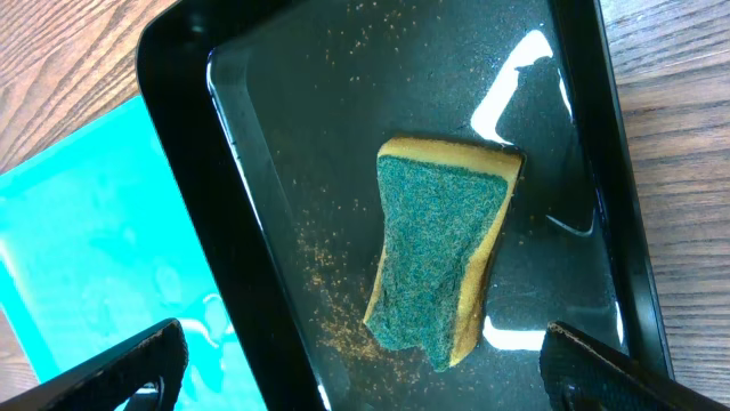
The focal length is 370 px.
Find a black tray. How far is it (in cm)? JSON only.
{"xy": [262, 148], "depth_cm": 20.4}
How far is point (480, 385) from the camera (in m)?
0.186
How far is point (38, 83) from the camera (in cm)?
29.5
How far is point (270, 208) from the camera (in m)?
0.214
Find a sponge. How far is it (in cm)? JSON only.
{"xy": [439, 257], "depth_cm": 14.8}
